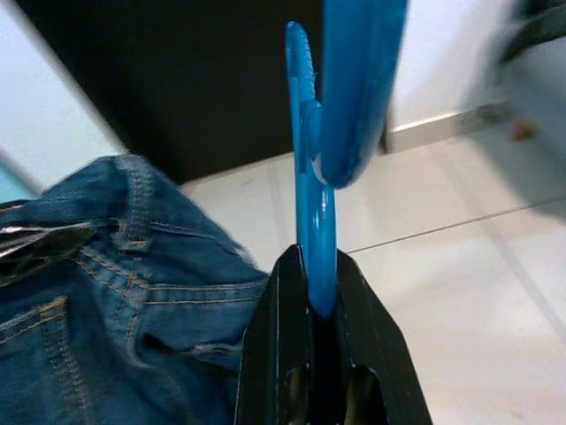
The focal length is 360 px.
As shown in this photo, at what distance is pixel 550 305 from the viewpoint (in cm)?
72.8

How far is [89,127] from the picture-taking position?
2.867 ft

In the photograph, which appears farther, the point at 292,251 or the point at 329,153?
the point at 292,251

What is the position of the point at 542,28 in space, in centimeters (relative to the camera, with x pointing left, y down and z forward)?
(-56.6, -38.0, 76.9)

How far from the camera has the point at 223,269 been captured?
186 millimetres

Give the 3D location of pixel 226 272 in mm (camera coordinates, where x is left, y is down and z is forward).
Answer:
(29, 36, 186)

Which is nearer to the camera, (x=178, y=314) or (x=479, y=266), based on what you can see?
(x=178, y=314)

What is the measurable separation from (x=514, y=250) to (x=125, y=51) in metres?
0.998

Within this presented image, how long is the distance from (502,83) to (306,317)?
1060 mm

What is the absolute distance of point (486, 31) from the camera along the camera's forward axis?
0.833m

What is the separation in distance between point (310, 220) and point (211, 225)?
12.6 centimetres

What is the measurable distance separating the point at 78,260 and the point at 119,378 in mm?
58

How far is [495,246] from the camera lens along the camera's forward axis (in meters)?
0.814

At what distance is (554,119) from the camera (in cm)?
83.0

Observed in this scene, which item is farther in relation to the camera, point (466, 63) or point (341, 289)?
point (466, 63)

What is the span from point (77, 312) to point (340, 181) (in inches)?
5.89

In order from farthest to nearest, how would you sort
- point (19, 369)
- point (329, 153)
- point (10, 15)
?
point (10, 15) > point (19, 369) > point (329, 153)

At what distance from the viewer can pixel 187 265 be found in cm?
17.6

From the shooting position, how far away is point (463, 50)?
0.853 metres

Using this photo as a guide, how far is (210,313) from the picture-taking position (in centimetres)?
17.5

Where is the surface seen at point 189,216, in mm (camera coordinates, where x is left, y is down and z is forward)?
(48, 6, 185)

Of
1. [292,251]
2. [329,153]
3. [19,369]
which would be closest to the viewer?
[329,153]

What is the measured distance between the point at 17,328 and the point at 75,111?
84.1cm
